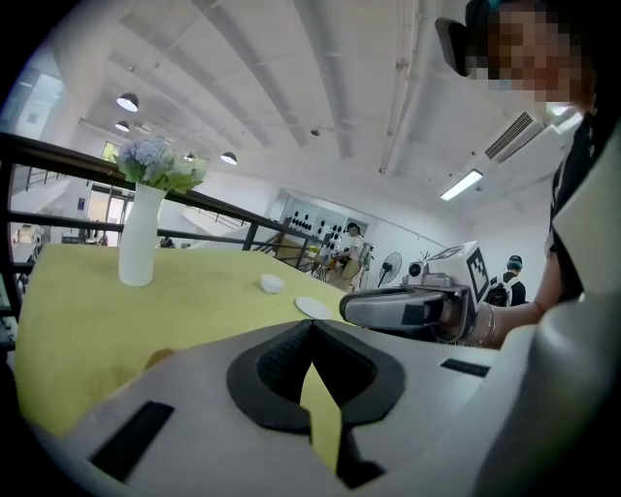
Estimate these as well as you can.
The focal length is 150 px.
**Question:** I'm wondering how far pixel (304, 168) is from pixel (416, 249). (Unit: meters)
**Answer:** 3.919 m

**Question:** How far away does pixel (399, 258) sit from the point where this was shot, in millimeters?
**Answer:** 3043 mm

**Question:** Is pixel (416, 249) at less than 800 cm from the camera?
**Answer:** yes

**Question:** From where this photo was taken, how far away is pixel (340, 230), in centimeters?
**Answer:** 507.9 cm

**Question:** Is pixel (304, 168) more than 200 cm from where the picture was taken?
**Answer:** yes

